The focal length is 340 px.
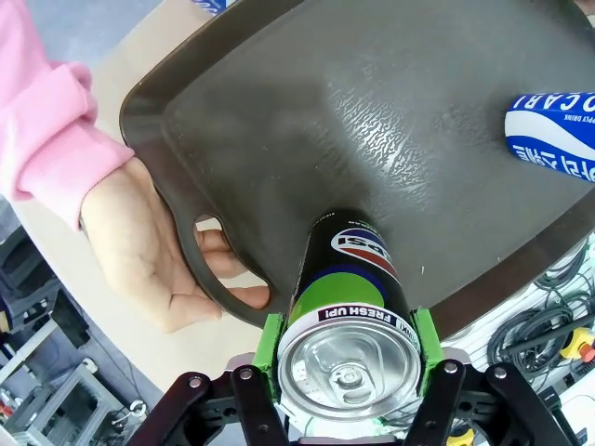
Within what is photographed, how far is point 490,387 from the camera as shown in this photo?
87 mm

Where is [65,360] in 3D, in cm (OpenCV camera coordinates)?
(-159.7, 91.7, 181.4)

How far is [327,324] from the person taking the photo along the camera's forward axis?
105mm

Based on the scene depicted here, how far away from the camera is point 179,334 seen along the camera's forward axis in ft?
1.671

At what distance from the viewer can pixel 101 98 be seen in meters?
0.383

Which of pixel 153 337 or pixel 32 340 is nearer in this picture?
pixel 153 337

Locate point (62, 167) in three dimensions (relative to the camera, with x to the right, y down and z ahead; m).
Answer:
(-0.141, -0.036, 0.167)

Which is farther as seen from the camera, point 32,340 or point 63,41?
point 32,340

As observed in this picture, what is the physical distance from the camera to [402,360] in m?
0.105

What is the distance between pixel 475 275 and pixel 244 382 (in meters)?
0.251

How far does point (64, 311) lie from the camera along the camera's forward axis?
160.1 cm

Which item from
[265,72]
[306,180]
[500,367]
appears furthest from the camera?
[306,180]

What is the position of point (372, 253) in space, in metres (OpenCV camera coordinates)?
(0.037, 0.013, 0.160)

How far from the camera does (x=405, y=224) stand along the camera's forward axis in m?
0.262

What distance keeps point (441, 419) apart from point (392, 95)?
0.215 metres

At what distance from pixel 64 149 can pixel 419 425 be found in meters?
0.221

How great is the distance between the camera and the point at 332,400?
0.362 feet

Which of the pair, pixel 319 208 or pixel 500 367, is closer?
pixel 500 367

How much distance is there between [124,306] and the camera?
499 millimetres

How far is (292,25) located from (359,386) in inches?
9.05

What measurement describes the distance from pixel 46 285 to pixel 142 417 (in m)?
1.101

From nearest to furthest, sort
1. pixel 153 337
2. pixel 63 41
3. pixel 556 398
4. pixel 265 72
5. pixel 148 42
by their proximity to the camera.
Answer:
pixel 265 72 → pixel 148 42 → pixel 153 337 → pixel 556 398 → pixel 63 41

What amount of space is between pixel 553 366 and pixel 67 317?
2.246 meters
